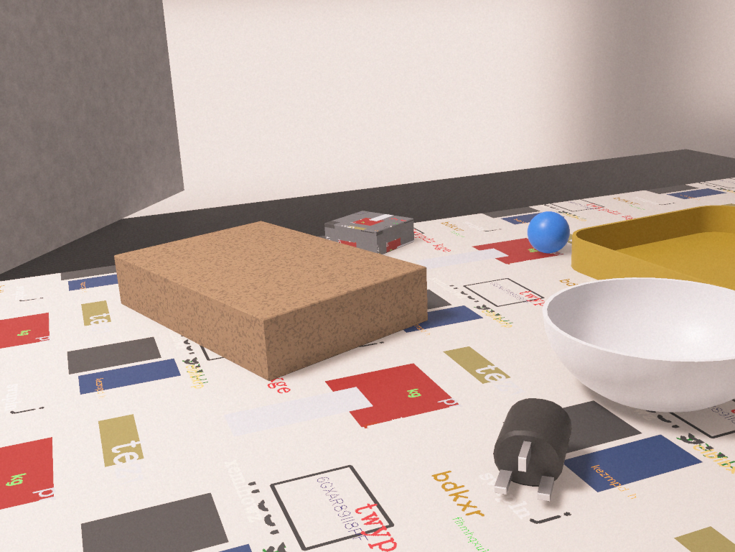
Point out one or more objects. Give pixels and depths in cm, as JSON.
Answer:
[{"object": "ball", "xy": [548, 232], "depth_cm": 80.8}, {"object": "box", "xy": [371, 231], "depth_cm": 84.3}]

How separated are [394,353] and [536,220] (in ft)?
0.93

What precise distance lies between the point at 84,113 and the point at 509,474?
4.69m

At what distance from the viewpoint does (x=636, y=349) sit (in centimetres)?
57.2

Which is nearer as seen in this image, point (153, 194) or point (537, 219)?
point (537, 219)

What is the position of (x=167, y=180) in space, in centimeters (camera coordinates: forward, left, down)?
(561.2, 138.8, -66.6)

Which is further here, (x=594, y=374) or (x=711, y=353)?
(x=711, y=353)

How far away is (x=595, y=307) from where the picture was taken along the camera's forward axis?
22.87 inches

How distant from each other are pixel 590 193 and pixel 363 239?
180.37 inches

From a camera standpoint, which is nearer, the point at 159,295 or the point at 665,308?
the point at 665,308

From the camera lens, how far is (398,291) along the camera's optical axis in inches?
25.04

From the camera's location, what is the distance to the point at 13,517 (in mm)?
425

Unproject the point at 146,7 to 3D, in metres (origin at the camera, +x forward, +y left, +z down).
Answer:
(5.254, 1.440, -1.743)

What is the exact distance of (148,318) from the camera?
2.298ft

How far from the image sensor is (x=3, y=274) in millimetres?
4038

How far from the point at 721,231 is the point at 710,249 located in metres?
0.07

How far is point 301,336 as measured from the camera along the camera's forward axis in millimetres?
580

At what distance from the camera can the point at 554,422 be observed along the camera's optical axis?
0.43 metres
